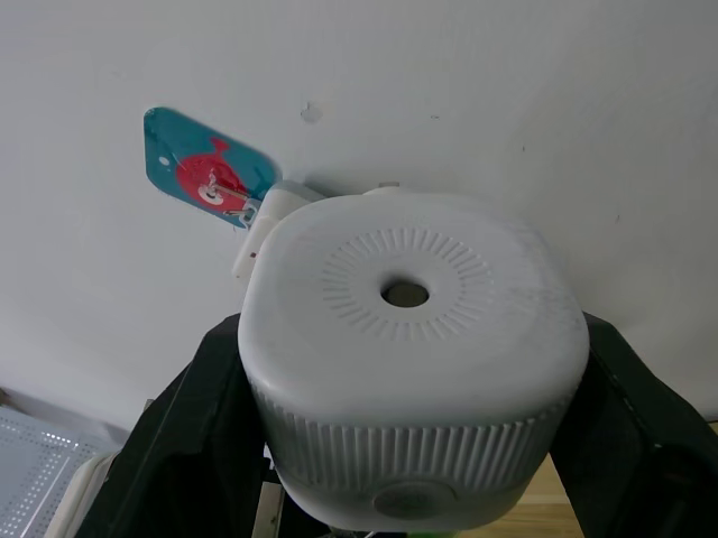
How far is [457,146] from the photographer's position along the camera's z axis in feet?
0.76

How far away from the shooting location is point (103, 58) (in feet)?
0.74

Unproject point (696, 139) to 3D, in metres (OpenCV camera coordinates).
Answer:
(0.158, -0.061, 0.203)

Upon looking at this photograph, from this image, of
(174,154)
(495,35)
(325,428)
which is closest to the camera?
(325,428)

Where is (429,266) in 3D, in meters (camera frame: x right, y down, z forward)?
(0.012, -0.001, 0.078)

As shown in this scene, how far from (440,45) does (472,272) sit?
15.7 cm

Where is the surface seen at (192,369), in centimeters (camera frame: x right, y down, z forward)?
(-2.6, 1.6, 6.9)

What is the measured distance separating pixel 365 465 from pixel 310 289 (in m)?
0.03

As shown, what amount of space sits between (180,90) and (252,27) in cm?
5.4

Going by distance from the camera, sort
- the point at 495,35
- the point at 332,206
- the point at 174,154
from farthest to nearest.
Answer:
the point at 174,154, the point at 495,35, the point at 332,206

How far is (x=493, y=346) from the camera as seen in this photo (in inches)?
2.49

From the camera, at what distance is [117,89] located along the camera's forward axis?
0.778ft

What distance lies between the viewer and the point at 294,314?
0.07 metres

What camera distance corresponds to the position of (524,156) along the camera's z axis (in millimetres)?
231

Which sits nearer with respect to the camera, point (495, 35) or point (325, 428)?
point (325, 428)

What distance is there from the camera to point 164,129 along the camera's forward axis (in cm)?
24.7

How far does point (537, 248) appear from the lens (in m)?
0.08

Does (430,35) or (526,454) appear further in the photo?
(430,35)

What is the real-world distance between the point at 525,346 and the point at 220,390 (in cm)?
4.4

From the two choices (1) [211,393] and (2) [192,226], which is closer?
(1) [211,393]

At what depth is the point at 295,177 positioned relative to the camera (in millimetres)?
255

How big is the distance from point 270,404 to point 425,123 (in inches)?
7.53

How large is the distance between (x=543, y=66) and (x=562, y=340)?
0.17 meters
